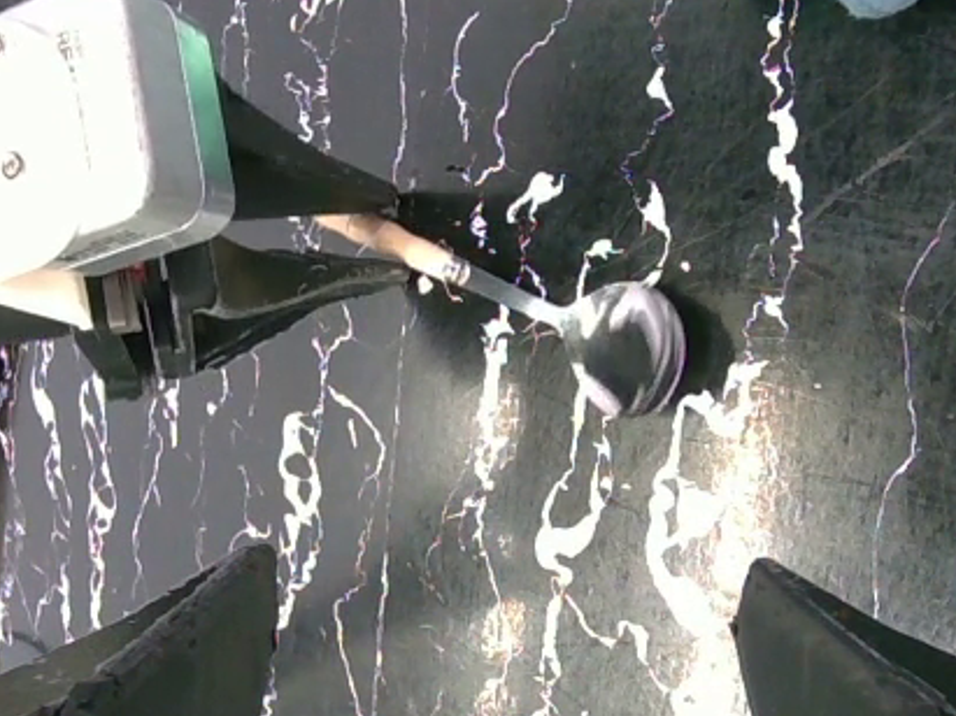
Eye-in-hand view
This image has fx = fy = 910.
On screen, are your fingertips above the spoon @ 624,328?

no

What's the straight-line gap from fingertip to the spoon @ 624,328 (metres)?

0.119 metres

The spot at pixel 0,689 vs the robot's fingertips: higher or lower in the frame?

lower

